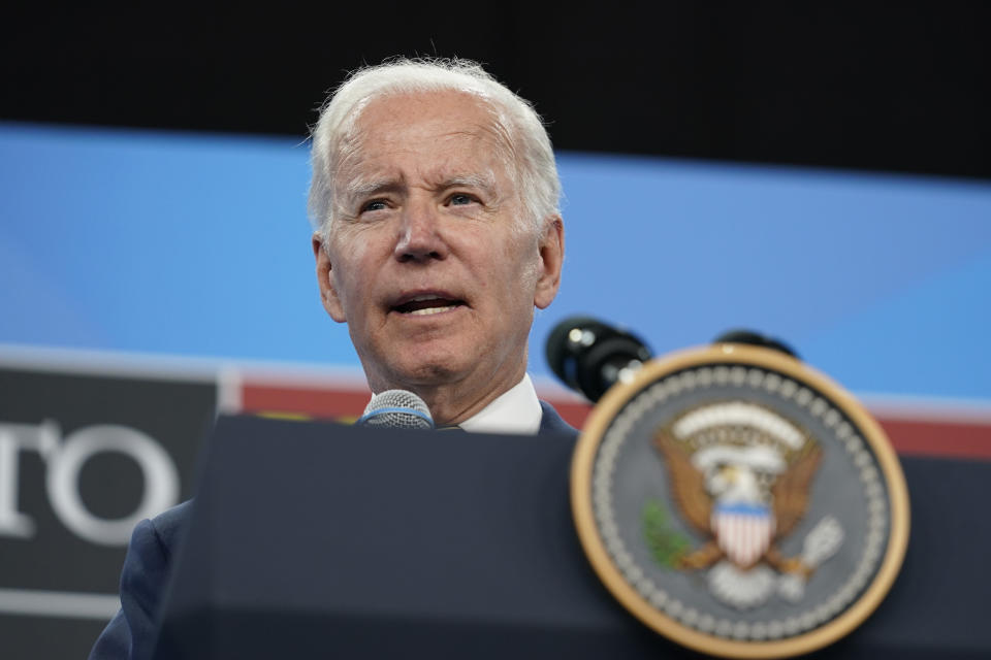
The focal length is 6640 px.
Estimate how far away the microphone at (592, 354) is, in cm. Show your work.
Edge pixels: (563, 384), (630, 331)
Actual size across the line of sight: about 5.6 cm
Size in the image = sqrt((630 - 563)^2 + (384 - 331)^2) = 85 px
Depth = focal length * actual size / size in the image = 6640 * 5.6 / 85 = 437.5 cm
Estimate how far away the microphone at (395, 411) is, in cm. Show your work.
Edge pixels: (356, 421), (434, 426)
Actual size across the line of sight: about 4.9 cm
Size in the image = sqrt((434 - 356)^2 + (426 - 421)^2) = 78 px
Depth = focal length * actual size / size in the image = 6640 * 4.9 / 78 = 417.1 cm
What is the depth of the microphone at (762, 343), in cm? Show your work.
Edge pixels: (714, 339), (799, 356)
Actual size across the line of sight: about 5.7 cm
Size in the image = sqrt((799 - 714)^2 + (356 - 339)^2) = 87 px
Depth = focal length * actual size / size in the image = 6640 * 5.7 / 87 = 435.0 cm
